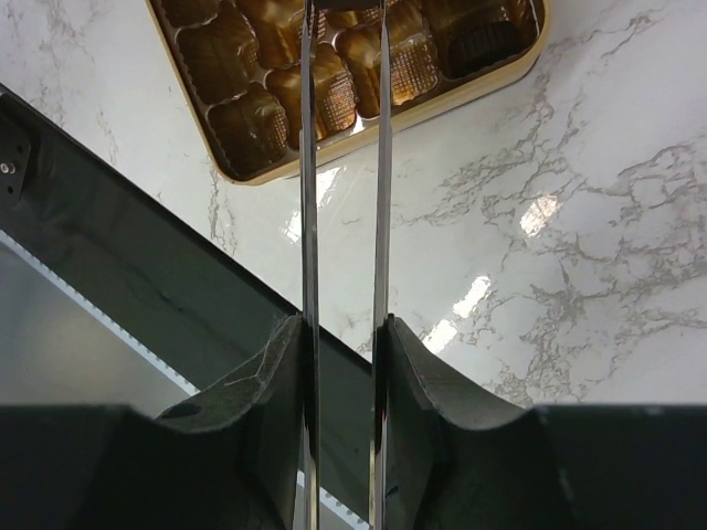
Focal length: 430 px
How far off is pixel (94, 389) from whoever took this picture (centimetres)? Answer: Estimated at 41.5 cm.
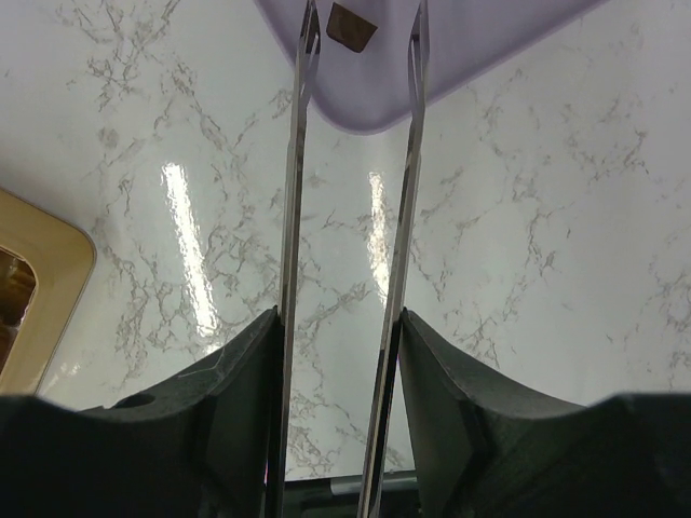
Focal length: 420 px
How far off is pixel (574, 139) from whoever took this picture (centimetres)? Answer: Estimated at 27.5 cm.
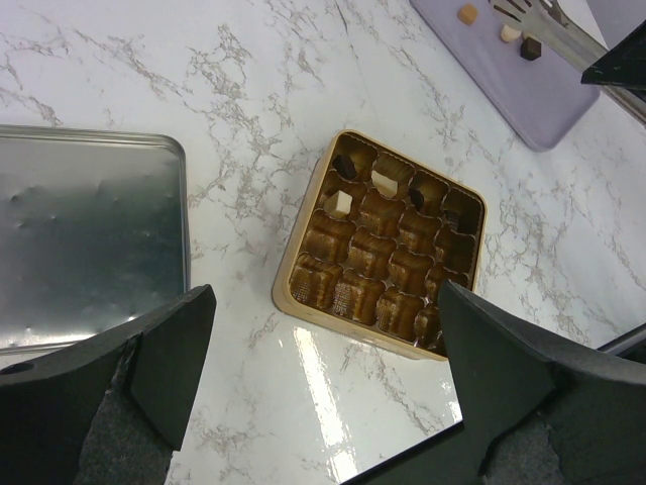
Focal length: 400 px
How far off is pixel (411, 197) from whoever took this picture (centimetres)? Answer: Estimated at 42.1 cm.
